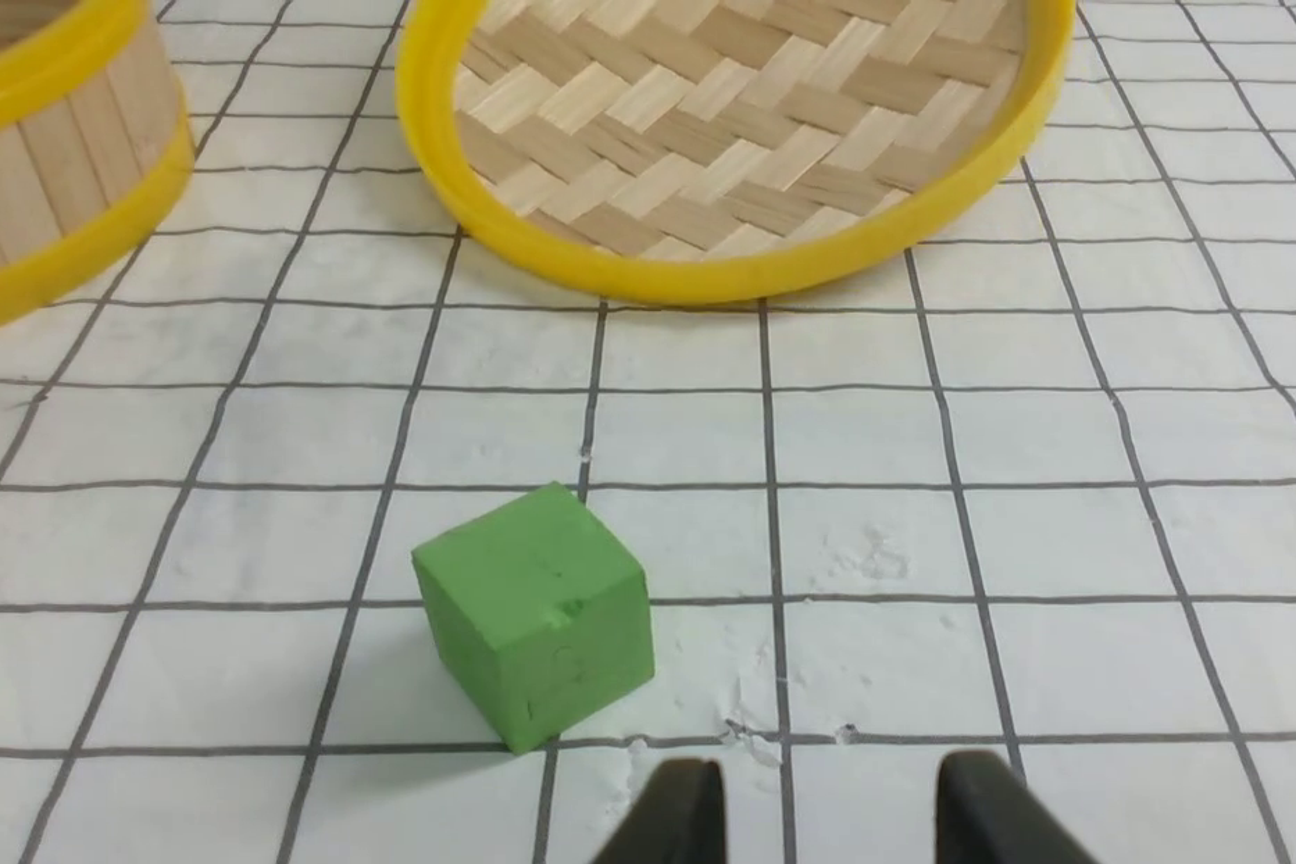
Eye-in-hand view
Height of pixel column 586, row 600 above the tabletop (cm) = 3.5
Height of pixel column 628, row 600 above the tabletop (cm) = 3.0
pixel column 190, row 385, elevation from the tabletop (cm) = 0.0
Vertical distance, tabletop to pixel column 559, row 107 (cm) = 2.1
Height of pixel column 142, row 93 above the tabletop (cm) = 3.6
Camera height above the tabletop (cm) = 21.4
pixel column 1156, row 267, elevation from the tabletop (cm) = 0.0
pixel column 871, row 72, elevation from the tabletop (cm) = 2.8
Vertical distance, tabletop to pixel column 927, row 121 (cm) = 2.2
